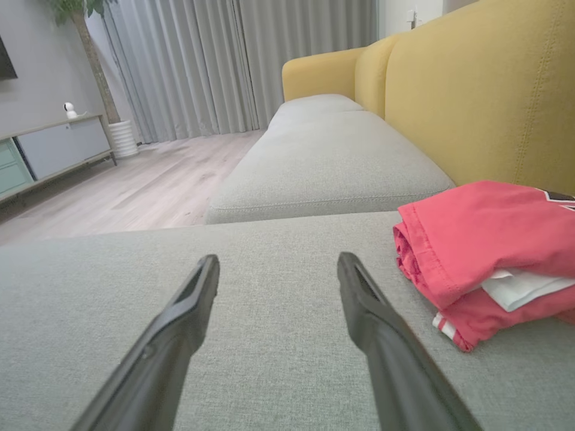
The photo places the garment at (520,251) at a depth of 206 mm.
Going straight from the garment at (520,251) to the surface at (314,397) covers 174 mm.
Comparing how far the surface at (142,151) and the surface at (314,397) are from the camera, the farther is the surface at (142,151).
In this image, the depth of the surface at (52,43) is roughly 2651 mm.
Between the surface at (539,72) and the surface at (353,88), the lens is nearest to the surface at (539,72).
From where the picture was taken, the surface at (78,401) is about 198 mm away.
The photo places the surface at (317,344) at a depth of 221 mm.
